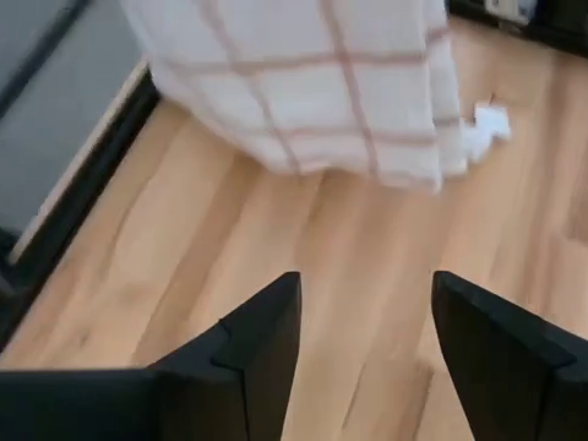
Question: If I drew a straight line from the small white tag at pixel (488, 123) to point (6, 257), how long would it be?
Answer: Around 17.5 in.

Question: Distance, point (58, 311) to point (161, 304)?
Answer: Roughly 3.4 in.

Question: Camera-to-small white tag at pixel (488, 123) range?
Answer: Its depth is about 14.7 in.

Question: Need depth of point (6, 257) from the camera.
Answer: 13.7 in.

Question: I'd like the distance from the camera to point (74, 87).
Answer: Close to 56.2 in.

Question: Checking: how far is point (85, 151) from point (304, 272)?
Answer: Looks like 9.3 in.

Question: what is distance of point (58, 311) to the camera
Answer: 13.7 in, roughly.

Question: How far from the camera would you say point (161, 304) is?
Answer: Point (161, 304) sits about 13.5 in away.

